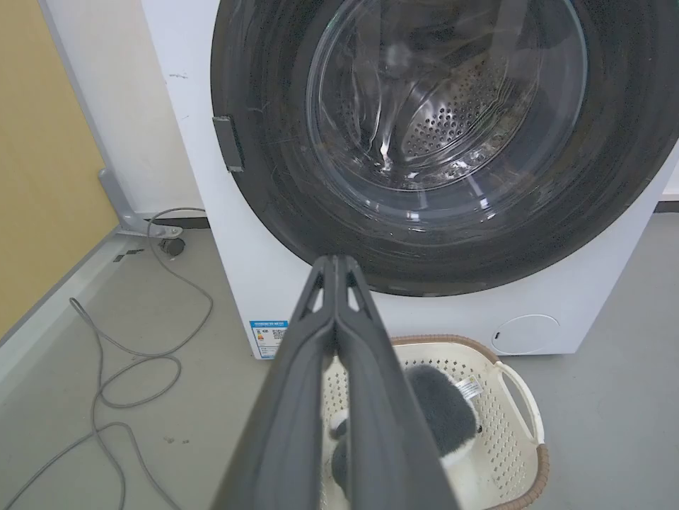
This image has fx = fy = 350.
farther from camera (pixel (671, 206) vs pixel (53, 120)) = Pixel (671, 206).
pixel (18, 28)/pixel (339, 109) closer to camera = Pixel (339, 109).
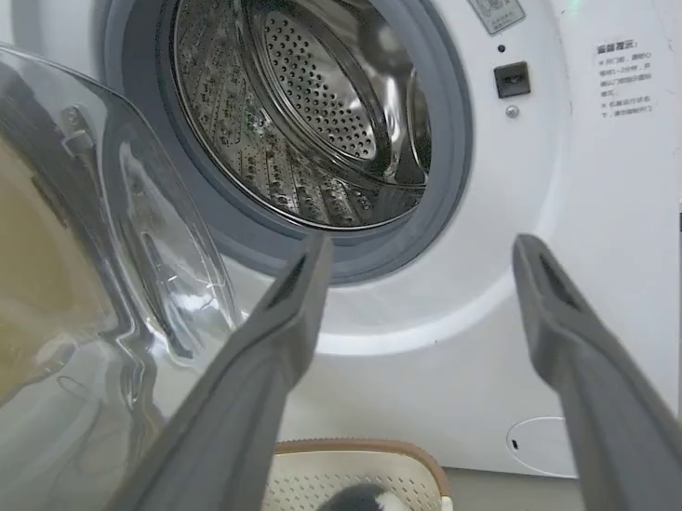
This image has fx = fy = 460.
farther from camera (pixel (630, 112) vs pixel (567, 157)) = Pixel (567, 157).
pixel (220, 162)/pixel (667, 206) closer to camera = Pixel (667, 206).
